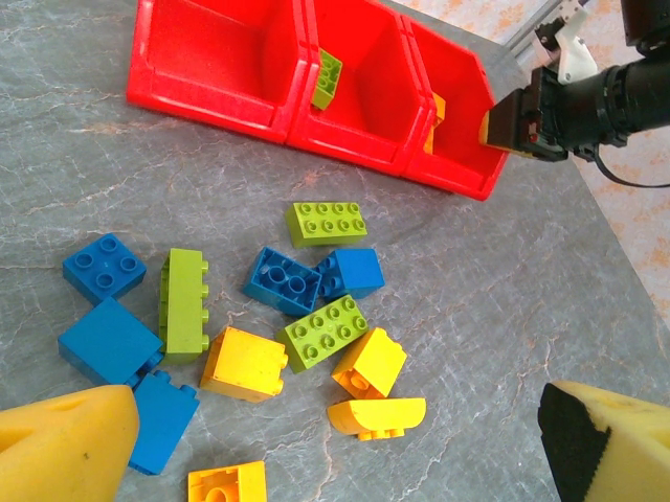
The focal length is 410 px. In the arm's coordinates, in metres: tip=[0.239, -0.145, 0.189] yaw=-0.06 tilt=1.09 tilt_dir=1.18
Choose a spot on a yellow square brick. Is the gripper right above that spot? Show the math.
Yellow square brick: at (245, 361)
Spot straight below the gripper: (167, 457)
Offset right in the picture ≈ 0.027 m
Offset up in the picture ≈ 0.050 m
Picture right, in the arm's axes = (cos(yaw), sin(yaw)) = (cos(-0.06), sin(-0.06)) = (0.998, -0.060)
Picture up, in the arm's axes = (-sin(yaw), cos(yaw)) = (0.060, 0.998)
Move = offset right × picture right + offset up × picture up = 0.027 × (0.998, -0.060) + 0.050 × (0.060, 0.998) = (0.030, 0.048) m
New position = tip + move = (0.239, -0.145) + (0.030, 0.048) = (0.269, -0.097) m
Distance to move = √(0.030² + 0.048²) = 0.057 m
Lined up (within 0.02 m)? 0.057 ≥ 0.02, so no
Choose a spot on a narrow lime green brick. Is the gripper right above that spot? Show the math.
Narrow lime green brick: at (182, 316)
Spot straight below the gripper: (167, 457)
Offset right in the picture ≈ -0.012 m, ignoring height (the point only appears right of the landing spot because of the viewpoint)
Offset up in the picture ≈ 0.069 m
Picture right, in the arm's axes = (cos(yaw), sin(yaw)) = (cos(-0.06), sin(-0.06)) = (0.998, -0.060)
Picture up, in the arm's axes = (-sin(yaw), cos(yaw)) = (0.060, 0.998)
Move = offset right × picture right + offset up × picture up = -0.012 × (0.998, -0.060) + 0.069 × (0.060, 0.998) = (-0.008, 0.070) m
New position = tip + move = (0.239, -0.145) + (-0.008, 0.070) = (0.231, -0.075) m
Distance to move = √((-0.008)² + 0.070²) = 0.070 m
Lined up (within 0.02 m)? 0.070 ≥ 0.02, so no
